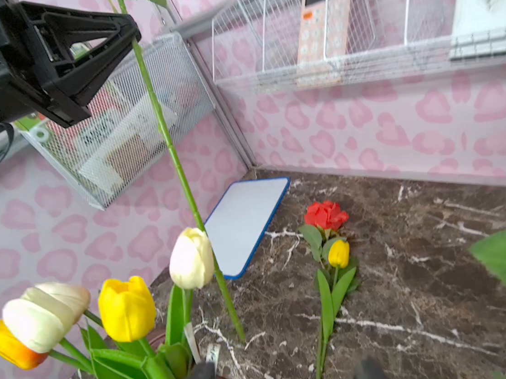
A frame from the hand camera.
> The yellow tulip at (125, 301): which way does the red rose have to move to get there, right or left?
left
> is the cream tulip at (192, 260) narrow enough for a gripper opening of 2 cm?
no
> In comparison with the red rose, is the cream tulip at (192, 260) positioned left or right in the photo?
left
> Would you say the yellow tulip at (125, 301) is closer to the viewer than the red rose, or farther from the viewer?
closer
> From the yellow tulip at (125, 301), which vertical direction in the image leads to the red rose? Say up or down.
up
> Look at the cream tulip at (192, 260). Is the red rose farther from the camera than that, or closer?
farther
